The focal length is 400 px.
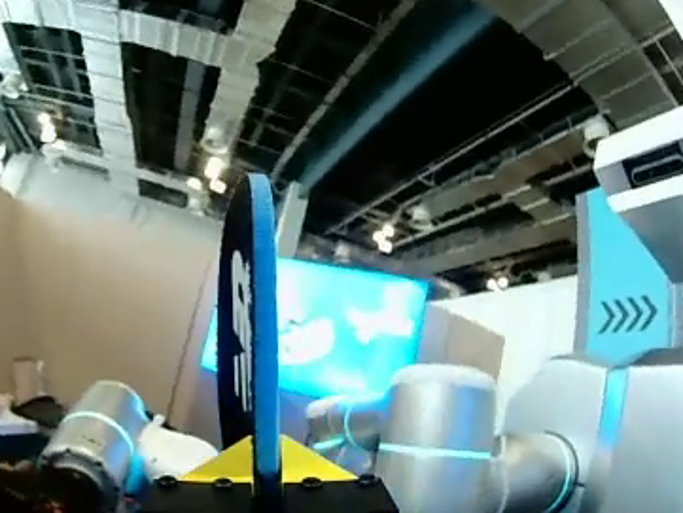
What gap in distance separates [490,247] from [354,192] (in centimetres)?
348.8

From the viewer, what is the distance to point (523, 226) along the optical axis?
8.592 metres

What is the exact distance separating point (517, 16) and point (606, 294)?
462.0 centimetres

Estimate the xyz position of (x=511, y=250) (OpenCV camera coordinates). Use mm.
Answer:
(4065, -184, 8927)

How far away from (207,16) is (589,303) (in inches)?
260.29

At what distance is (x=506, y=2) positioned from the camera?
4.484 meters

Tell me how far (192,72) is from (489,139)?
227.48 inches

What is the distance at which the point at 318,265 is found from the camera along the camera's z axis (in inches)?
78.29

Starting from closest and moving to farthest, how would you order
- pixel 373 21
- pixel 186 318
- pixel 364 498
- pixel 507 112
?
pixel 364 498 → pixel 186 318 → pixel 373 21 → pixel 507 112

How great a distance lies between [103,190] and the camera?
947.7 cm

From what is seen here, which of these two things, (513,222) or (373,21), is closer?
(373,21)

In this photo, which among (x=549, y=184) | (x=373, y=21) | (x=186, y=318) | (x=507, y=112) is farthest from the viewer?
(x=549, y=184)

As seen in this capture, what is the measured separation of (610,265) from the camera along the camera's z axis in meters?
1.958

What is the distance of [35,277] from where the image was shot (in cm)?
192.1

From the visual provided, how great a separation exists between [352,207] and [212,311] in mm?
7782

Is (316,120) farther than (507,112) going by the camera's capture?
Yes

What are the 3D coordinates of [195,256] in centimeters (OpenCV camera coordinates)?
(-85.5, -0.6, 225.2)

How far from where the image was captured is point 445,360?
2.535m

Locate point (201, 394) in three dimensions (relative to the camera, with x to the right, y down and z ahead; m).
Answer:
(-0.728, 0.733, 1.936)

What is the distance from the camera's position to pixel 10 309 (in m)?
1.818

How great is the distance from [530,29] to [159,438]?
635.4cm

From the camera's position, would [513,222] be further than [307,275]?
Yes

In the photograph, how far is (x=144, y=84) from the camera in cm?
715.0
